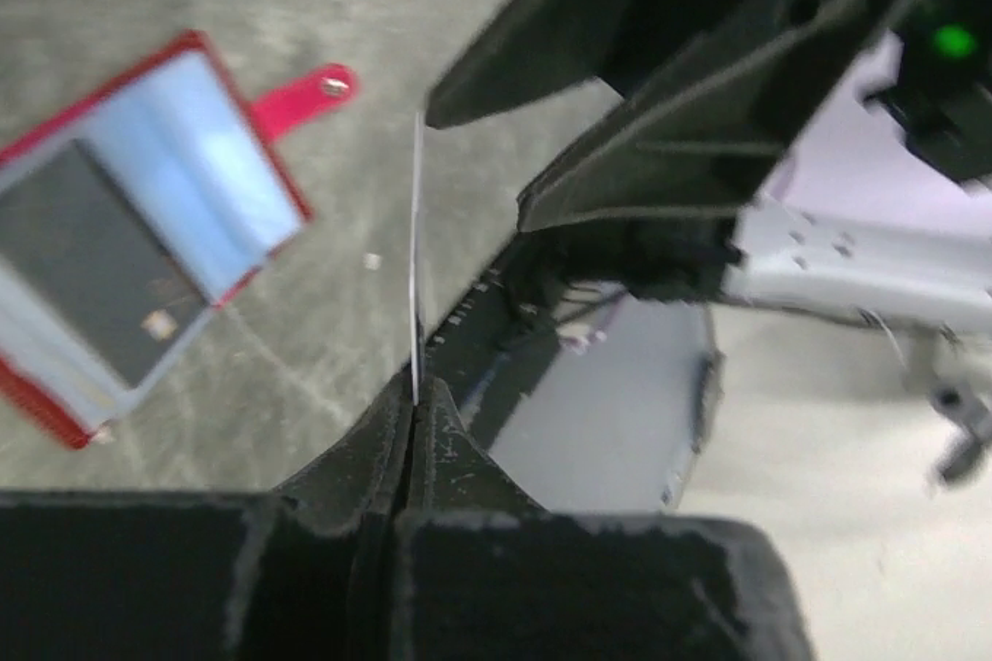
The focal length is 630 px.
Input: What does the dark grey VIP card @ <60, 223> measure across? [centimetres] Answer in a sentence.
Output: The dark grey VIP card @ <60, 223> measures 4.7 cm across.
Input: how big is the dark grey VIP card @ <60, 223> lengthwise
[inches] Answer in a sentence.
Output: A ruler laid along the dark grey VIP card @ <60, 223> would read about 3.2 in.
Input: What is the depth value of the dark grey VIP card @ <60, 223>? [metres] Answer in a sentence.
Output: The camera sees the dark grey VIP card @ <60, 223> at a depth of 0.227 m.
